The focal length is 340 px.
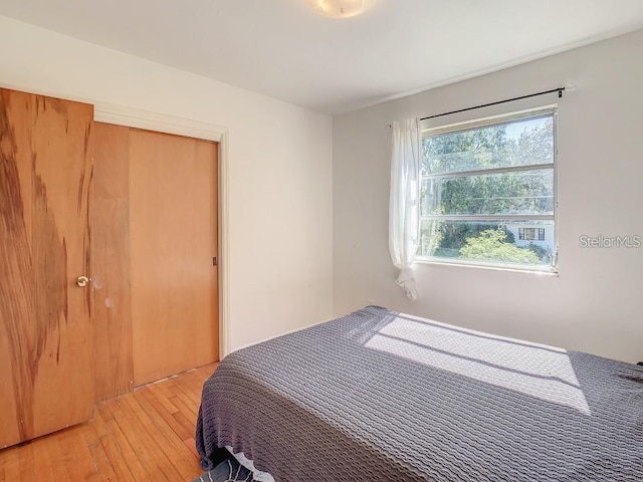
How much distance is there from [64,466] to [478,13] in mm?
3432

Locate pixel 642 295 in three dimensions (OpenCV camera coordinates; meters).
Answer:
(2.09, 0.36, 2.21)

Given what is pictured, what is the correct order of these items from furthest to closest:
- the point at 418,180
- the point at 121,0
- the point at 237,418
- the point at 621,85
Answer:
the point at 418,180 → the point at 621,85 → the point at 121,0 → the point at 237,418

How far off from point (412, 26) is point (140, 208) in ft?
7.59

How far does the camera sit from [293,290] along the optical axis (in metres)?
3.70

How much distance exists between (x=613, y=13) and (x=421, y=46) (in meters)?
1.09

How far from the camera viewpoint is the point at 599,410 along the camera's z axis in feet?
4.27

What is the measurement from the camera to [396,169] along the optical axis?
3.27 meters

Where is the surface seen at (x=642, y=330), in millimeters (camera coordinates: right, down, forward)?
(2096, 587, 2211)

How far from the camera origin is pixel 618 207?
2.26m

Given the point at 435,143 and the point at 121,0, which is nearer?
the point at 121,0

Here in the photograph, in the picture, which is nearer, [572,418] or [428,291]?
[572,418]

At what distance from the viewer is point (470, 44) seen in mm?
2346

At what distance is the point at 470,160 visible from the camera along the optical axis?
2.97 metres

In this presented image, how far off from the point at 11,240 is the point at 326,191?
2.80 m

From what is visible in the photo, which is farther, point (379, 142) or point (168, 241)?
point (379, 142)

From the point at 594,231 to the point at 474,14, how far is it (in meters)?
1.65

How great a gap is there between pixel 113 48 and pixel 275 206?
1.78 metres

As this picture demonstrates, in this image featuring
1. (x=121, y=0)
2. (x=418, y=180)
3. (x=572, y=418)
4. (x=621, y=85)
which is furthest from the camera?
(x=418, y=180)

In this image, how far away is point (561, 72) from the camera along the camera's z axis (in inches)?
96.3

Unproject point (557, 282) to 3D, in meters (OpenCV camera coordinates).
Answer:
(1.76, 0.31, 2.52)

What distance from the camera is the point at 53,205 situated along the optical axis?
2031mm

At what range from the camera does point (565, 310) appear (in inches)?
98.3
